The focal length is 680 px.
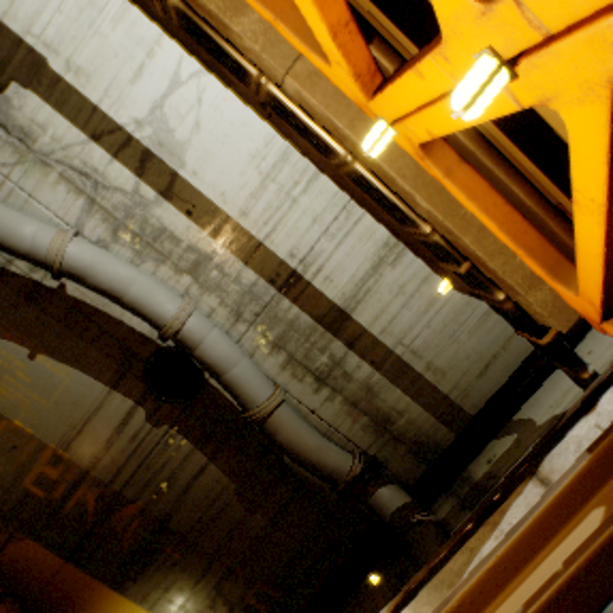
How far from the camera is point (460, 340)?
9.79 m

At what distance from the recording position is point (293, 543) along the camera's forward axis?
997cm

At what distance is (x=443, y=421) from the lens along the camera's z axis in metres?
9.93

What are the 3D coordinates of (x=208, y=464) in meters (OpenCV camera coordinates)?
(-1.43, 2.34, 9.67)

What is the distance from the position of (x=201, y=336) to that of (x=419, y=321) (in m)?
3.21

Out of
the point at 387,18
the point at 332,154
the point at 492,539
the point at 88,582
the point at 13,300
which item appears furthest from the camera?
the point at 88,582

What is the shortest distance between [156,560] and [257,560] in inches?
59.7

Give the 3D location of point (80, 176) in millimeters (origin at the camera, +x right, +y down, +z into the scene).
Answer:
(-2863, -1549, 9024)

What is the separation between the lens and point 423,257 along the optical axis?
5411mm

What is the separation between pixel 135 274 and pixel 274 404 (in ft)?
7.38

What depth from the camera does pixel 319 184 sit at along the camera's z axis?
30.6 ft

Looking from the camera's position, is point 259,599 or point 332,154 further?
point 259,599

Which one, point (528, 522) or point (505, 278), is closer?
point (528, 522)

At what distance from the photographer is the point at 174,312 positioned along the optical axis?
815 centimetres

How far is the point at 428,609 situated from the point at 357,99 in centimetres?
264

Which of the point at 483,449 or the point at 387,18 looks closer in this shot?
the point at 387,18

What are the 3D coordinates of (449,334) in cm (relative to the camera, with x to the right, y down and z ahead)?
(202, 47, 977)

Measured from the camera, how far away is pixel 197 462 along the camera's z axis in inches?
380

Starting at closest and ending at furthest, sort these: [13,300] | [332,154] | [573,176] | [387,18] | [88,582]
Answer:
[573,176], [387,18], [332,154], [13,300], [88,582]

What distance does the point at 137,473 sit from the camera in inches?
377

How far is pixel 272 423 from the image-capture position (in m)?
8.42

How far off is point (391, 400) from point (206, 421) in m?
2.69

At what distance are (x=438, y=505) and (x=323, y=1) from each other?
842 centimetres
